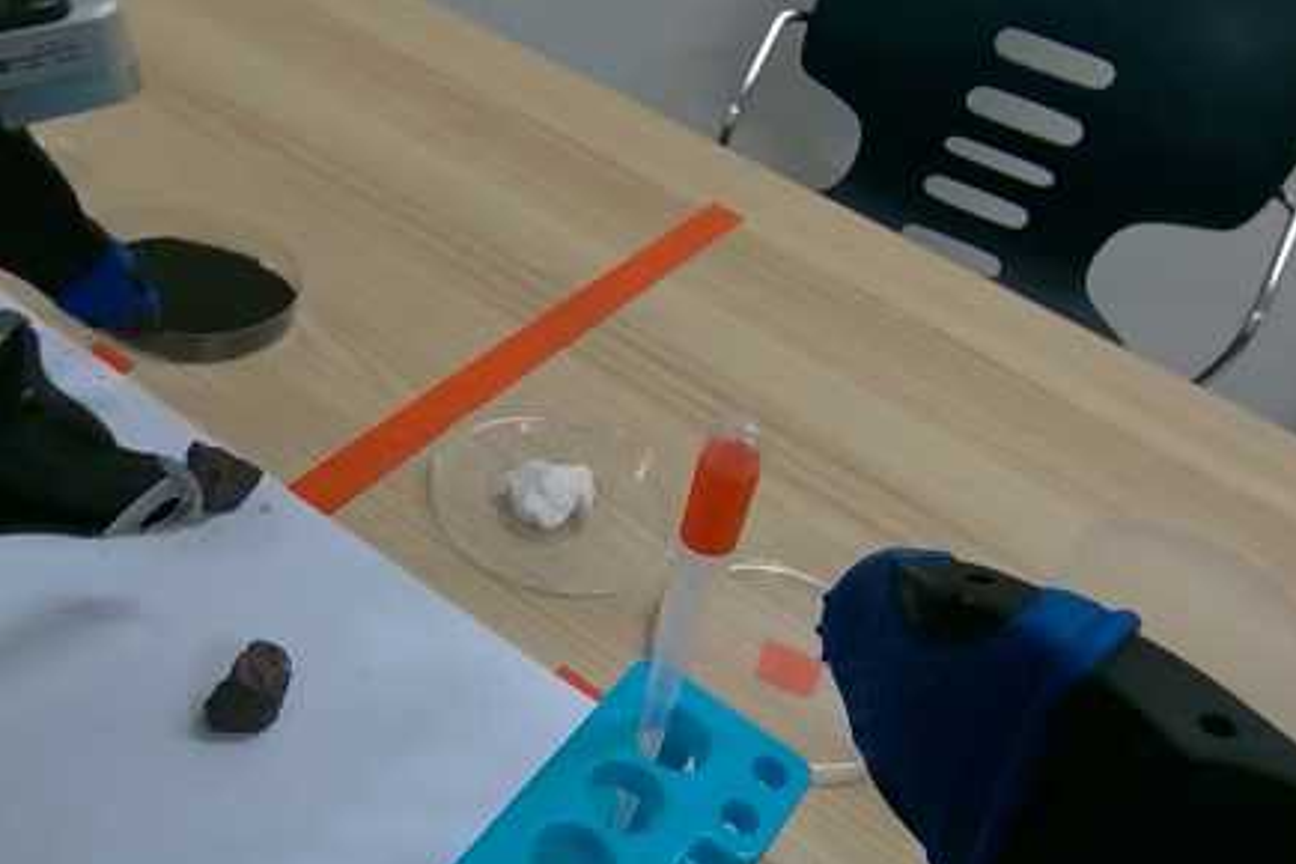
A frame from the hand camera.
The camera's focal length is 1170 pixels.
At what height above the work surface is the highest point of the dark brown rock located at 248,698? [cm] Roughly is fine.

2 cm.

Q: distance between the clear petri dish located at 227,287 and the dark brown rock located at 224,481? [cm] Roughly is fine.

13 cm.

